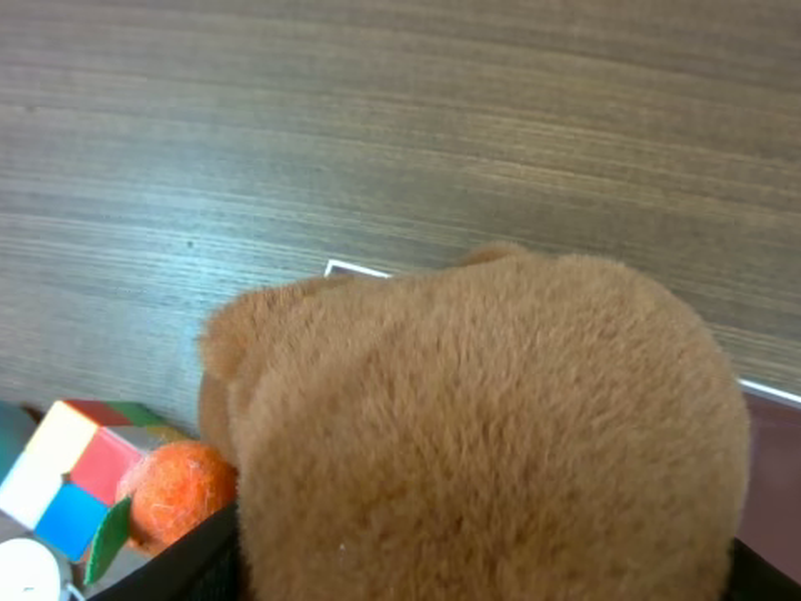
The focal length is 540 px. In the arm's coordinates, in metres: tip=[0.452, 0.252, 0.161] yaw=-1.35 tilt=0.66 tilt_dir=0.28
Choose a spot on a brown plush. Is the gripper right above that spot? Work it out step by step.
Brown plush: pixel (476, 419)
Going straight down, the gripper lands at: (461, 497)
Error right in the picture: about 0.004 m
Error up in the picture: about 0.012 m
Picture right, in the arm's axes = (cos(yaw), sin(yaw)) = (cos(-1.35), sin(-1.35)) = (0.219, -0.976)
Picture up, in the arm's axes = (-sin(yaw), cos(yaw)) = (0.976, 0.219)
Move = error right * picture right + error up * picture up = 0.004 * (0.219, -0.976) + 0.012 * (0.976, 0.219) = (0.013, -0.001) m
Goal = tip + move = (0.452, 0.252) + (0.013, -0.001) = (0.465, 0.251) m
Length of the move = sqrt(0.013^2 + (-0.001)^2) = 0.013 m
Lined up (within 0.02 m)? 0.013 < 0.02, so yes
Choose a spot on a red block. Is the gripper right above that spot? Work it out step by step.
Red block: pixel (109, 458)
Going straight down, the gripper lands at: (461, 497)
Error right in the picture: about -0.156 m
Error up in the picture: about -0.002 m
Picture right, in the arm's axes = (cos(yaw), sin(yaw)) = (cos(-1.35), sin(-1.35)) = (0.219, -0.976)
Picture up, in the arm's axes = (-sin(yaw), cos(yaw)) = (0.976, 0.219)
Move = error right * picture right + error up * picture up = -0.156 * (0.219, -0.976) + (-0.002) * (0.976, 0.219) = (-0.036, 0.152) m
Goal = tip + move = (0.452, 0.252) + (-0.036, 0.152) = (0.416, 0.404) m
Length of the move = sqrt((-0.036)^2 + 0.152^2) = 0.156 m
Lined up (within 0.02 m)? 0.156 >= 0.02, so no
